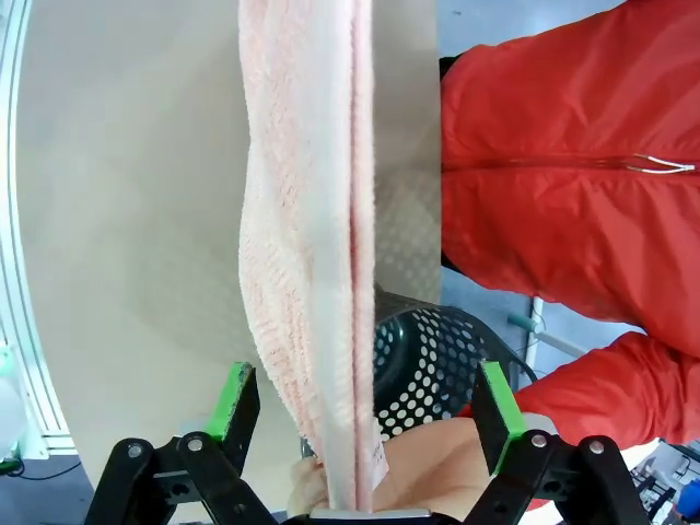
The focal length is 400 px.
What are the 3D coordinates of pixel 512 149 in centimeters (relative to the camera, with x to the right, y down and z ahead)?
(19.8, -14.7, 44.3)

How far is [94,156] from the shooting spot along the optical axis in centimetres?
40.4

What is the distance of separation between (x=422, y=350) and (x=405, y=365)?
40mm

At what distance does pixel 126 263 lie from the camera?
0.445 m

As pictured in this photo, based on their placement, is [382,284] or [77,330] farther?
[382,284]

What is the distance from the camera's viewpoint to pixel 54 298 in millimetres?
414

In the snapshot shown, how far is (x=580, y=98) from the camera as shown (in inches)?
13.77

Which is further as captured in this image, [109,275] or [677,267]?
[109,275]

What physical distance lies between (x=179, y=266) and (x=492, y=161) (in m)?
0.425

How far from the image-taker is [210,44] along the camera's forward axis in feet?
1.397

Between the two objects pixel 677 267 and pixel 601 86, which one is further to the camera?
pixel 601 86

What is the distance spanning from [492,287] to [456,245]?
0.328ft

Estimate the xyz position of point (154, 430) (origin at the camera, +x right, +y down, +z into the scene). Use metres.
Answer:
(-0.286, 0.235, 0.495)

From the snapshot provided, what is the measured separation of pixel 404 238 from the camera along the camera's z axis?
57.4cm

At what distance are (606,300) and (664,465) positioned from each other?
5181 mm

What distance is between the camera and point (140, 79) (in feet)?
1.327

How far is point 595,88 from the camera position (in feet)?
1.084
